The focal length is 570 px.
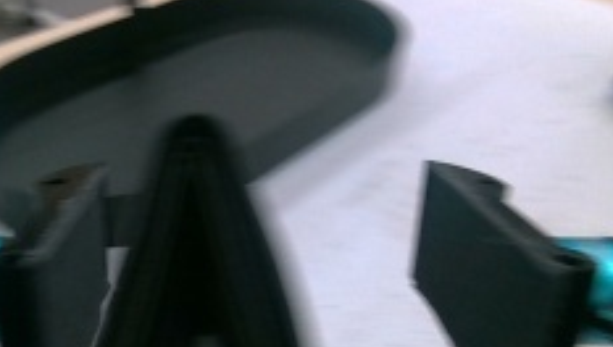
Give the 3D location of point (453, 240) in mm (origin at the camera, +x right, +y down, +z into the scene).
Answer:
(24, 11, 99)

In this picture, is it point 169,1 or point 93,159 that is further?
point 169,1

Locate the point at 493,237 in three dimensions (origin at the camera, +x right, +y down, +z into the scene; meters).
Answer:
(0.027, 0.009, 0.088)

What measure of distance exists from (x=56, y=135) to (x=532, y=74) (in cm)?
31.3

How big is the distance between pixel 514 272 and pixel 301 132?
225 mm

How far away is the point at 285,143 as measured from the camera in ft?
0.97

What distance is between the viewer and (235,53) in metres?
0.40

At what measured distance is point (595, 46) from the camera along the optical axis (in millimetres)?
459

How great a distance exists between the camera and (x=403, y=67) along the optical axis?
40.7cm

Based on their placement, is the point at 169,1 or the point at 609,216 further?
the point at 169,1

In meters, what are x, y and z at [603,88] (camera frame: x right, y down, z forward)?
(0.189, -0.055, 0.407)

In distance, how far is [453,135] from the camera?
345 millimetres

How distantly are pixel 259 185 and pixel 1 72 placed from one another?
0.522 feet

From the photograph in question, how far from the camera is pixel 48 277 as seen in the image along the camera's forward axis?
0.07 meters

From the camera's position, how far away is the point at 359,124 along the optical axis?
13.54 inches

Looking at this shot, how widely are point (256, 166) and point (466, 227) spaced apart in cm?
19.5

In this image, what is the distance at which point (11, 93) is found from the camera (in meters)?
0.31

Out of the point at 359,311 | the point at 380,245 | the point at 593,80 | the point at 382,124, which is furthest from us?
the point at 593,80

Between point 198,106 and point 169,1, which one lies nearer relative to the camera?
point 198,106

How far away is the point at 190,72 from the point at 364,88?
11.6 cm

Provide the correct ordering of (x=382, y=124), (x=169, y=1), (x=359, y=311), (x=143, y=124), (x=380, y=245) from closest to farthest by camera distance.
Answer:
(x=359, y=311) < (x=380, y=245) < (x=143, y=124) < (x=382, y=124) < (x=169, y=1)

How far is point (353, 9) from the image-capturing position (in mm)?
420

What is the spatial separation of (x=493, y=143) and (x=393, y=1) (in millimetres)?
205
